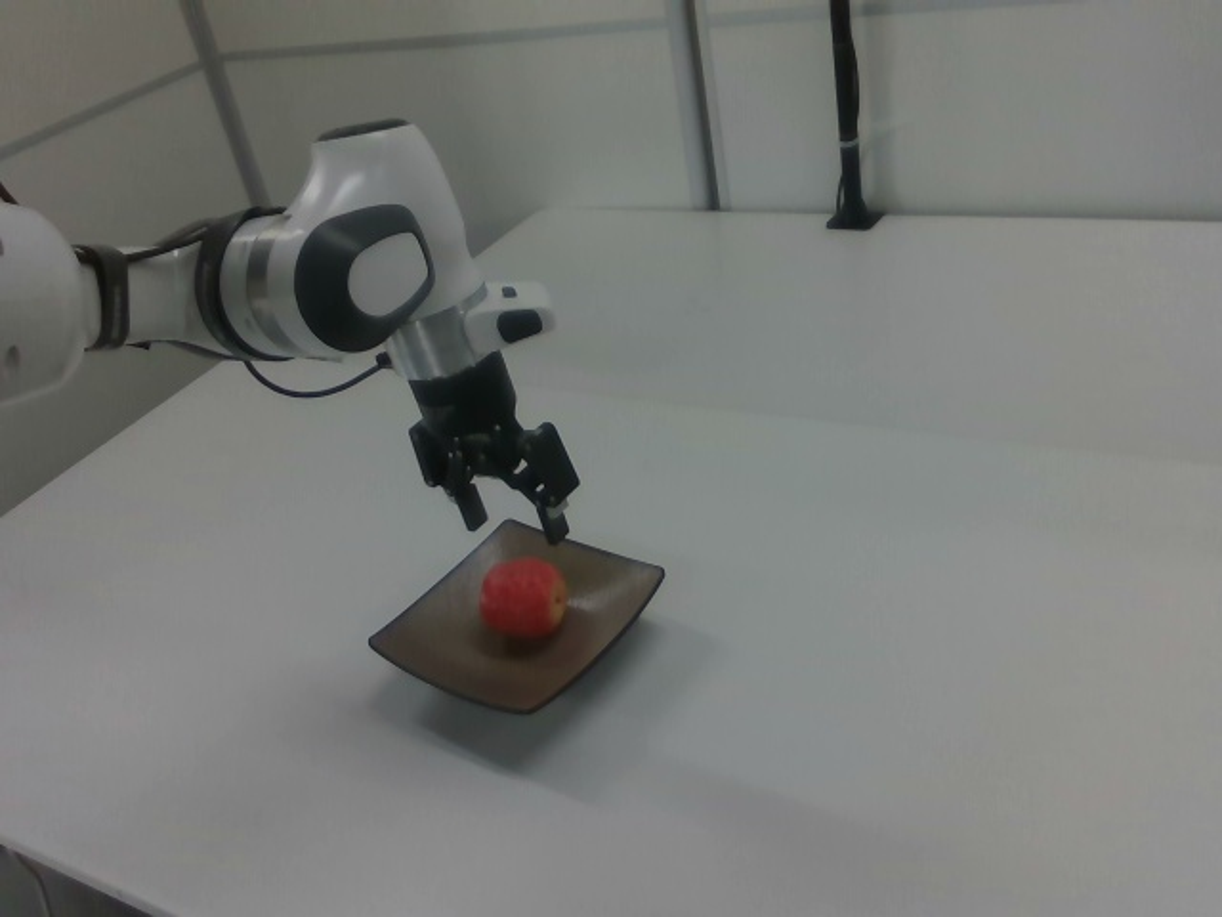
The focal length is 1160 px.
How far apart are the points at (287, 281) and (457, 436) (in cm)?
20.0
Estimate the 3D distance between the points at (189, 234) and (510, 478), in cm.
29.1
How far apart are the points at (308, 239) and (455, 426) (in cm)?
20.1
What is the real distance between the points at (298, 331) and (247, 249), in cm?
6.6
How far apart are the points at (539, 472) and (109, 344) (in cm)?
31.4
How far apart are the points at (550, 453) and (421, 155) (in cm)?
24.0
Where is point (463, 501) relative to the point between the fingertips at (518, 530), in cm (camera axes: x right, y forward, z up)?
-4.7, 0.7, 2.4
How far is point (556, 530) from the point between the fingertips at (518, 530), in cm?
5.5
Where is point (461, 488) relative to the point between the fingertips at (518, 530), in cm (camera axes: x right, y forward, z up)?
-4.8, 0.6, 3.5
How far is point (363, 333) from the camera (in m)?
0.752
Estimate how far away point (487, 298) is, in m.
0.849
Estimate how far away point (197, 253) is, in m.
0.778
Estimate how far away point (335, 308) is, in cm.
73.2
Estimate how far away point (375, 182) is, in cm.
76.9
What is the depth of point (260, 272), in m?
0.740
